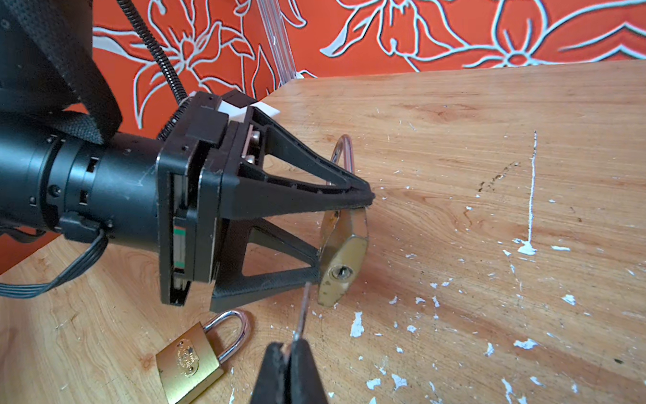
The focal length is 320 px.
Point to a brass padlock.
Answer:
[342,261]

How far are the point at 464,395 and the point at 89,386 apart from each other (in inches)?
11.05

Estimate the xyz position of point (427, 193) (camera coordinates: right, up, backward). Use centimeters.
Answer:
(10.5, 1.0, -34.6)

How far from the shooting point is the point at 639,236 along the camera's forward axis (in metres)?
0.26

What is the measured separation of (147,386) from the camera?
0.815ft

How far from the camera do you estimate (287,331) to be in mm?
260

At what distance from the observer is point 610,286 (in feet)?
0.77

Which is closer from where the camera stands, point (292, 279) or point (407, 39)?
point (292, 279)

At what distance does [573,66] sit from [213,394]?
22.58 inches

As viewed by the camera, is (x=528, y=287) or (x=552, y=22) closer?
(x=528, y=287)

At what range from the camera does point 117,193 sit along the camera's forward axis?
14.2 centimetres

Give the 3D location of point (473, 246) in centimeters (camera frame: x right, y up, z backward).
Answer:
(12.0, -3.2, -28.3)

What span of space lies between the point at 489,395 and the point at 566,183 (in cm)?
20.2

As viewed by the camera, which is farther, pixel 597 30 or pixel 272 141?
pixel 597 30

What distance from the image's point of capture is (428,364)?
22.1 centimetres

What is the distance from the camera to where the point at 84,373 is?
0.890ft

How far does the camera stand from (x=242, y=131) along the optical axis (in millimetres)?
153

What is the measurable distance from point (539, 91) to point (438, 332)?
366 mm
